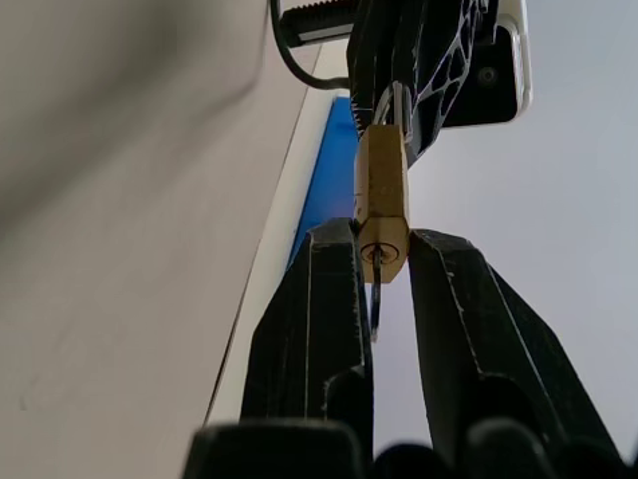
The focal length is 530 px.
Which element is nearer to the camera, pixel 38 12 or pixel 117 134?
pixel 38 12

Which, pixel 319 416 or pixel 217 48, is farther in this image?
pixel 217 48

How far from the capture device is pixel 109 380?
19.3 cm

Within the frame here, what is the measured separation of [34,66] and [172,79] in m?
0.070

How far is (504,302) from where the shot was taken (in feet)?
0.235

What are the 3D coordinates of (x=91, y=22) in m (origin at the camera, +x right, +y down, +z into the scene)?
(-0.063, -0.060, 0.145)

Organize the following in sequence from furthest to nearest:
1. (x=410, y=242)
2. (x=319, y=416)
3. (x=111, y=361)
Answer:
(x=111, y=361), (x=410, y=242), (x=319, y=416)

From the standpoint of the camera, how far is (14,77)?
0.403 feet

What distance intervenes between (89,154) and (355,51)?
0.082 m

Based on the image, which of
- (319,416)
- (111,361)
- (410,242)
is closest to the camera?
(319,416)

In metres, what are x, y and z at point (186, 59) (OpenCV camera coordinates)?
(-0.051, -0.069, 0.203)

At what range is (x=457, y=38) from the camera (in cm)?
13.4

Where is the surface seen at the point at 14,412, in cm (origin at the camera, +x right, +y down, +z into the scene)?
(-8.1, 4.6, 14.5)

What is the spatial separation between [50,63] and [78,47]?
1.2cm

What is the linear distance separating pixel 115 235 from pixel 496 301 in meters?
0.140

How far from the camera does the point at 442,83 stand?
0.433 feet

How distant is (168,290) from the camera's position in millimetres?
227

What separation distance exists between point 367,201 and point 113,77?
0.325 ft

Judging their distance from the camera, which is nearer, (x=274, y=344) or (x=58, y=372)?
(x=274, y=344)

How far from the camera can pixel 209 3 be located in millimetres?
213

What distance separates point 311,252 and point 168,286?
0.155 metres

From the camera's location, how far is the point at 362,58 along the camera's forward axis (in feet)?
0.427

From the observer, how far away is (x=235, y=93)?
0.258 meters
